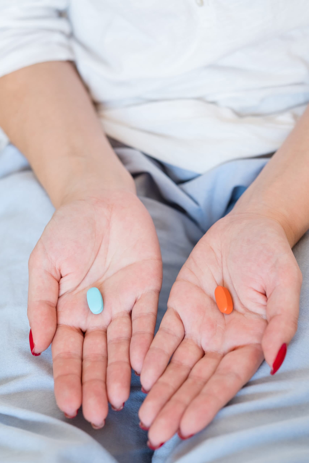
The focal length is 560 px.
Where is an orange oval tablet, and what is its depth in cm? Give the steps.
Position in the image: (224, 299)
Edges: (218, 286), (228, 314)
Size in the image = sqrt((228 - 218)^2 + (314 - 286)^2) = 30 px
Physical size: about 1.9 cm
Distance = focal length * physical size / size in the image = 560 * 1.9 / 30 = 35.5 cm
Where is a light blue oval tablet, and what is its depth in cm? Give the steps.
Position in the image: (95, 300)
Edges: (92, 288), (97, 314)
Size in the image = sqrt((97 - 92)^2 + (314 - 288)^2) = 26 px
Physical size: about 1.8 cm
Distance = focal length * physical size / size in the image = 560 * 1.8 / 26 = 38.8 cm
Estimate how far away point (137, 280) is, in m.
0.39
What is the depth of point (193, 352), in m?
0.35
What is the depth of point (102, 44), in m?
0.48
